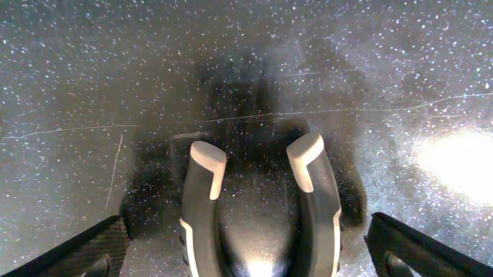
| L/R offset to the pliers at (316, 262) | right 28 mm |
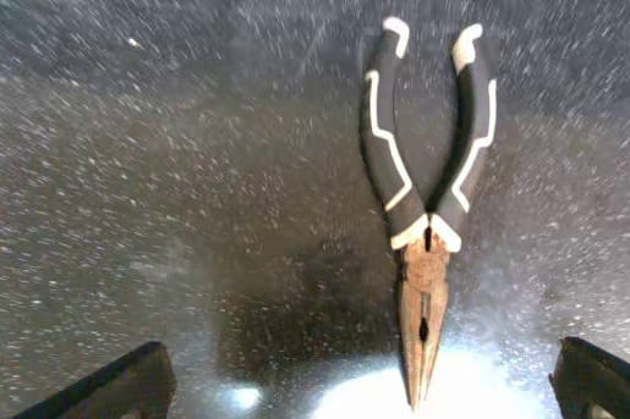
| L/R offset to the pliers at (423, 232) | right 24 mm |
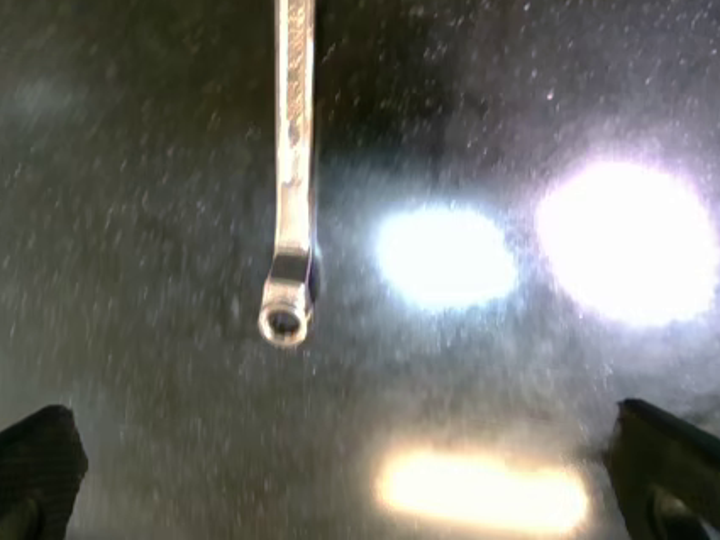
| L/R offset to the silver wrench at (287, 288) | left 21 mm |
